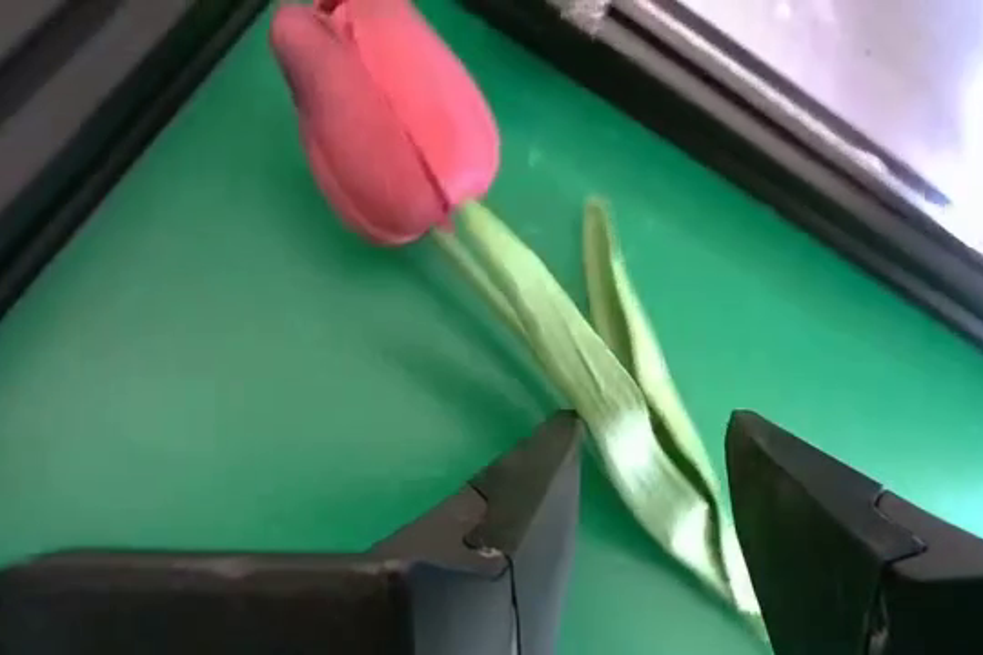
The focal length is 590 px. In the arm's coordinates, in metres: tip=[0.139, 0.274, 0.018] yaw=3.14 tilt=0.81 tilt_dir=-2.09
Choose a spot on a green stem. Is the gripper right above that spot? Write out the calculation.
Green stem: at (576, 355)
Going straight down, the gripper lands at: (550, 460)
Error right in the picture ~ 0.001 m
Error up in the picture ~ 0.023 m
Picture right, in the arm's axes = (cos(yaw), sin(yaw)) = (cos(3.14), sin(3.14)) = (-1.000, 0.002)
Picture up, in the arm's axes = (-sin(yaw), cos(yaw)) = (-0.002, -1.000)
Move = error right * picture right + error up * picture up = 0.001 * (-1.000, 0.002) + 0.023 * (-0.002, -1.000) = (-0.001, -0.023) m
New position = tip + move = (0.139, 0.274) + (-0.001, -0.023) = (0.138, 0.251) m
Length of the move = sqrt((-0.001)**2 + (-0.023)**2) = 0.023 m
Lined up (within 0.02 m)? 0.023 >= 0.02, so no
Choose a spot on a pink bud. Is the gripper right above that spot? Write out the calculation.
Pink bud: at (386, 119)
Going straight down, the gripper lands at: (550, 460)
Error right in the picture ~ -0.049 m
Error up in the picture ~ 0.061 m
Picture right, in the arm's axes = (cos(yaw), sin(yaw)) = (cos(3.14), sin(3.14)) = (-1.000, 0.002)
Picture up, in the arm's axes = (-sin(yaw), cos(yaw)) = (-0.002, -1.000)
Move = error right * picture right + error up * picture up = -0.049 * (-1.000, 0.002) + 0.061 * (-0.002, -1.000) = (0.049, -0.061) m
New position = tip + move = (0.139, 0.274) + (0.049, -0.061) = (0.188, 0.213) m
Length of the move = sqrt(0.049**2 + (-0.061)**2) = 0.078 m
Lined up (within 0.02 m)? 0.078 >= 0.02, so no
